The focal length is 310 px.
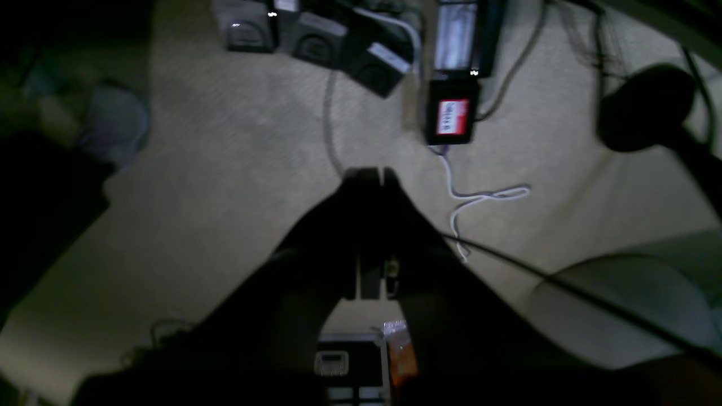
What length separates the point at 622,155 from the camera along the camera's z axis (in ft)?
1.36

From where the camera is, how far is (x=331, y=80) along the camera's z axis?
1.156 ft

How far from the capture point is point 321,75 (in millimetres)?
349

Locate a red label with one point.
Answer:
(453,116)
